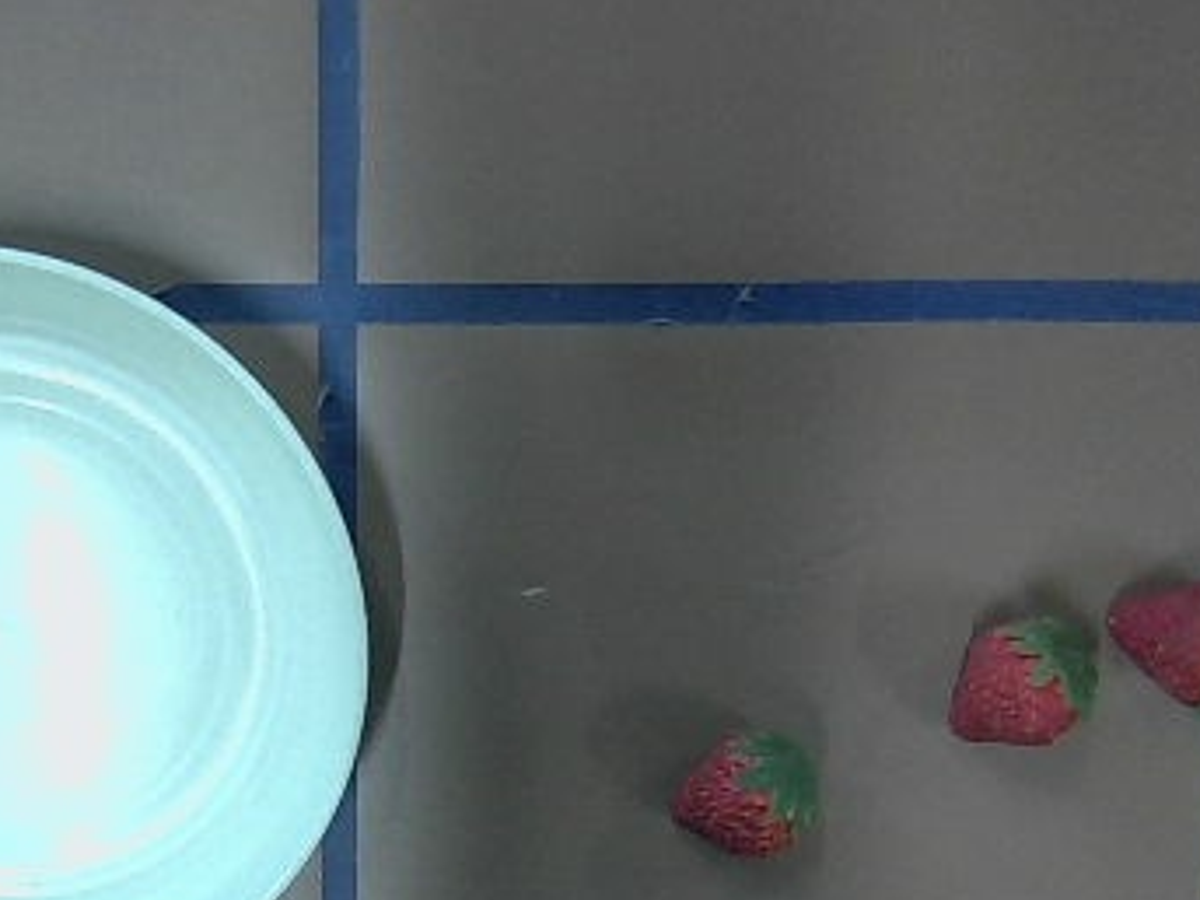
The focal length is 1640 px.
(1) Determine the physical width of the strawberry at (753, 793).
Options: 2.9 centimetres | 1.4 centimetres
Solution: 2.9 centimetres
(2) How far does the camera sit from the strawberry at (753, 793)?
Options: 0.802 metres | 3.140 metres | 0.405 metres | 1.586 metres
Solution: 0.405 metres
